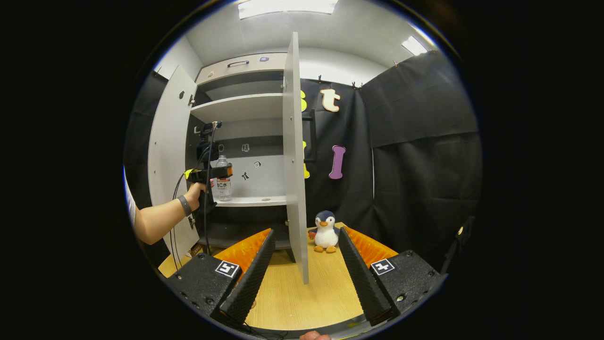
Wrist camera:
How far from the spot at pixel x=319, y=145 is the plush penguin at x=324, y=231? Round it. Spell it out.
seventy centimetres

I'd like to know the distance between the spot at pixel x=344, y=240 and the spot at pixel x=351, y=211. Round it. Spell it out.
one hundred ten centimetres

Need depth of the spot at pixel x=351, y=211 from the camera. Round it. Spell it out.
one hundred fourteen centimetres

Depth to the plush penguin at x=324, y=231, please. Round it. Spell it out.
sixty-two centimetres

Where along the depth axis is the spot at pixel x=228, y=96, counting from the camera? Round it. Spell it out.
sixty-one centimetres

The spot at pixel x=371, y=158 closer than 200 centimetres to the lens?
yes

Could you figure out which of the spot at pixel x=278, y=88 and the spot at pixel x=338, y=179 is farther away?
the spot at pixel x=338, y=179

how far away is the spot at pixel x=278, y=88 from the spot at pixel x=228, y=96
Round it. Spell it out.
thirty-two centimetres

